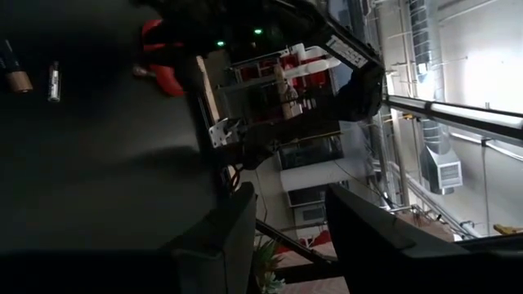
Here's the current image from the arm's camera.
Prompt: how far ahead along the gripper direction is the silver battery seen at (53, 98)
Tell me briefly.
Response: Around 0.167 metres forward.

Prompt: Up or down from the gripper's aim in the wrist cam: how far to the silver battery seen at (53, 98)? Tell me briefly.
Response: Offset is 0.014 metres up.

